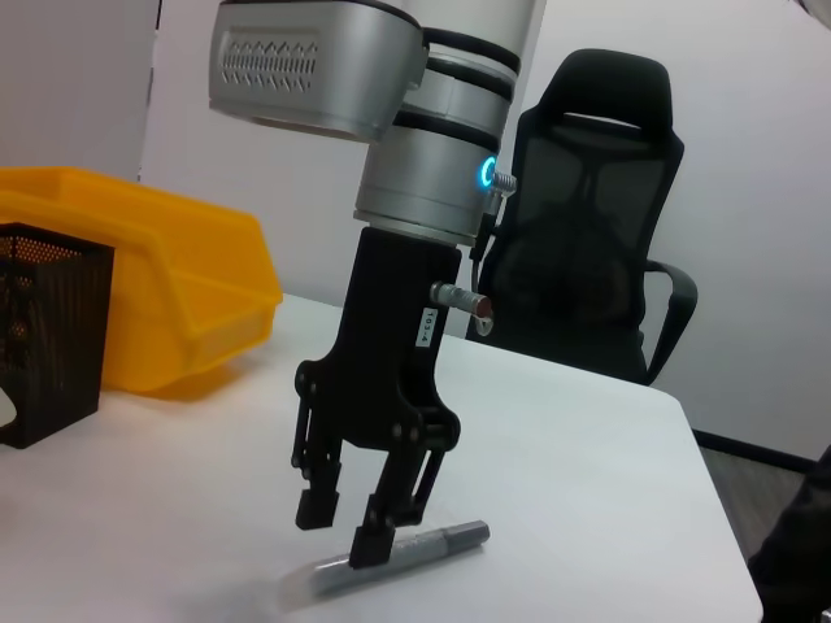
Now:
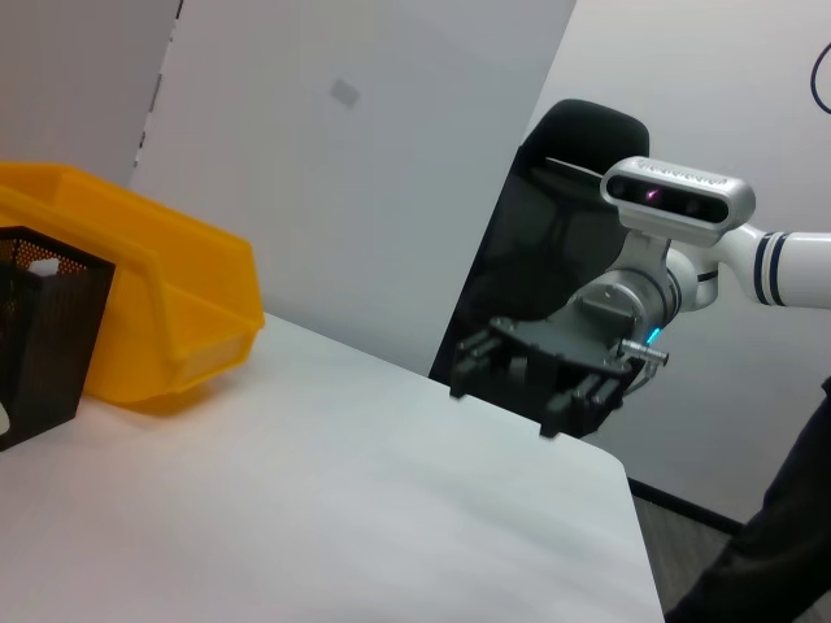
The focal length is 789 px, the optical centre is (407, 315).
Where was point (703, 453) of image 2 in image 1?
[768, 394]
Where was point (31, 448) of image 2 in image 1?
[53, 444]
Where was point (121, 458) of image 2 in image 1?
[147, 445]
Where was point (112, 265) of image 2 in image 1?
[110, 248]
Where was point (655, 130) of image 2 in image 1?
[674, 69]
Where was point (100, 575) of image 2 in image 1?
[129, 558]
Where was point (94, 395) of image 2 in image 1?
[115, 386]
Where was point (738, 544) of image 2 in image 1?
[817, 480]
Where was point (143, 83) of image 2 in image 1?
[135, 79]
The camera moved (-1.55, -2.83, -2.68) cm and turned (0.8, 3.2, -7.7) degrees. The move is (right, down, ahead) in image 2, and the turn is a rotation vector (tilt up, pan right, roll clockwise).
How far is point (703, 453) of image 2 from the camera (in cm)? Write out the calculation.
Match in image 1: (768, 394)
Lens distortion: small
With the camera's turn undone = (768, 394) rotated by (-0.8, -3.2, 7.7) degrees = (703, 447)
Disparity in y = 447 - 453 = -6 px, too small to triangulate
Depth ≈ 283.6 cm
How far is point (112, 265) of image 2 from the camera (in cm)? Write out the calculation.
Match in image 1: (110, 248)
Lens distortion: small
With the camera's turn undone = (110, 248) rotated by (-0.8, -3.2, 7.7) degrees = (70, 215)
Disparity in y = 215 - 265 = -50 px
Pixels from centre = 215 - 315 = -100 px
Depth = (focal length × move down - pixels from centre × move ahead) / disparity = (789 × (-2.83) - (-100) × (-2.68)) / (-50) = (-2232.87 - 268) / (-50) = -2500.87 / (-50) = 50.0 cm
